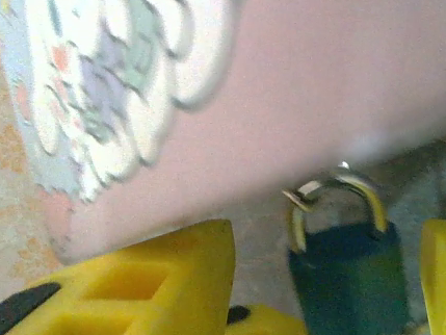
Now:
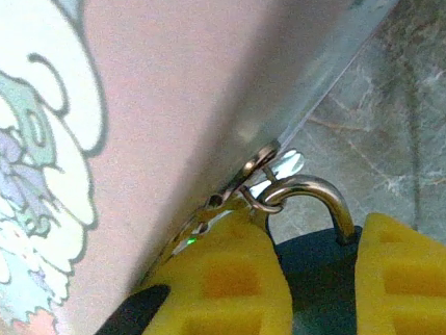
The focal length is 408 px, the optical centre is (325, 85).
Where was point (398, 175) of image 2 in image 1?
out of view
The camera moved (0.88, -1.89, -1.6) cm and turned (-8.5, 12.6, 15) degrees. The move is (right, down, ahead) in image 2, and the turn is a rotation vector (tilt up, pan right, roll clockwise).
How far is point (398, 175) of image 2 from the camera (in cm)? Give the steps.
In image 1: out of view, so can't triangulate
Estimated depth ≈ 12.2 cm
